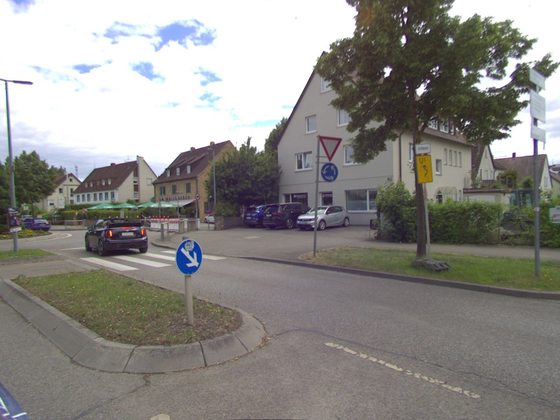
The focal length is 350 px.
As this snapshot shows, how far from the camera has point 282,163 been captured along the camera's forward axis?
29122 millimetres

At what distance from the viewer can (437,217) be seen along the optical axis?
1372 cm

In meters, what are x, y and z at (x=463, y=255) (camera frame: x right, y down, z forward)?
(5.13, 1.25, 9.96)

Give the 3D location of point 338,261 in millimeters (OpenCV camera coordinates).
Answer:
(1559, 1348, 9434)

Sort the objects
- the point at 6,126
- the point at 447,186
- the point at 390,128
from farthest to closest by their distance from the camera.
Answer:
the point at 447,186, the point at 6,126, the point at 390,128

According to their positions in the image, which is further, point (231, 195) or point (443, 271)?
point (231, 195)

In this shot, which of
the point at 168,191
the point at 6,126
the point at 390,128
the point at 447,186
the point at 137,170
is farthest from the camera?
the point at 137,170

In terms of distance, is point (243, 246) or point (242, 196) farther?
point (242, 196)

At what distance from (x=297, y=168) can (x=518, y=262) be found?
20512mm

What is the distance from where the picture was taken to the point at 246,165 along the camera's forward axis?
27.0 m

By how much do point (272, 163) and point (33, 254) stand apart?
1940 centimetres

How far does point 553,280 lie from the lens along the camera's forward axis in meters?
6.65

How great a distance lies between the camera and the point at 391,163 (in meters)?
22.3

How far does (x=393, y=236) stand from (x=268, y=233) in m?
7.35

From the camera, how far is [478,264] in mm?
8311

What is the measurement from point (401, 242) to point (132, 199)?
58.0 m

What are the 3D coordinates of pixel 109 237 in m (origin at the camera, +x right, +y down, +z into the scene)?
(-6.26, 0.97, 12.62)

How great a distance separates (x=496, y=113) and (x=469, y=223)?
5.32 meters

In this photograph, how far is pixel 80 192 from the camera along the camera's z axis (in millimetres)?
73220

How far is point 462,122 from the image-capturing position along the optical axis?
9.44 metres

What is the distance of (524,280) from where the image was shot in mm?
6704

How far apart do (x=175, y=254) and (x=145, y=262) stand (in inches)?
91.6

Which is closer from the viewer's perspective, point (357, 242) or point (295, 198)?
point (357, 242)
